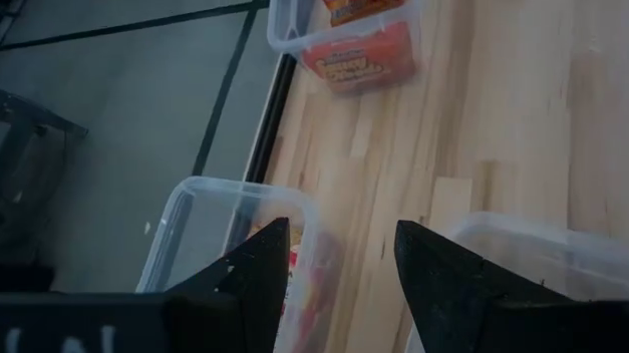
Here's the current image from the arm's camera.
Checking: how far is the point at column 340, row 295 from my camera right now, in cm? Answer in JSON.
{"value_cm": 39.9}
Can you tell how far the point at column 307, row 22 is from the camera, in cm? Answer in JSON.
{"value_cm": 56.8}
Check the photo: how much farther is the point at column 119, row 130 than the point at column 326, row 194, in cm? Answer in JSON.
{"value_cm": 172.2}
